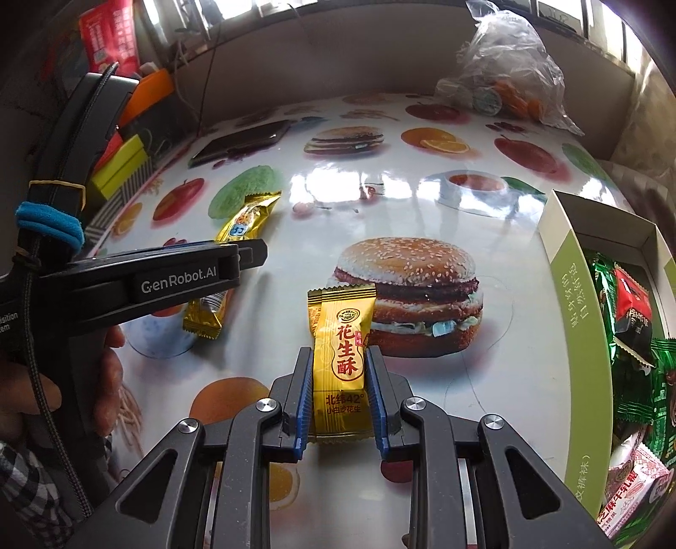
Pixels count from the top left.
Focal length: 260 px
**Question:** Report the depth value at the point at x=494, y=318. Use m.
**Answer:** 0.126 m.

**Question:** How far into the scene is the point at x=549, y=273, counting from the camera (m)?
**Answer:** 0.131 m.

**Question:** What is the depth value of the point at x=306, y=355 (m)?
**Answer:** 0.111 m.

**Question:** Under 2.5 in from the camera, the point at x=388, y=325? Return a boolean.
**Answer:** False

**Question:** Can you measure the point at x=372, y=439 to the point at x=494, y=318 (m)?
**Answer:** 0.092 m.

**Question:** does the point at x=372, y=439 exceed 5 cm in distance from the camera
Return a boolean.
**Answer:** True

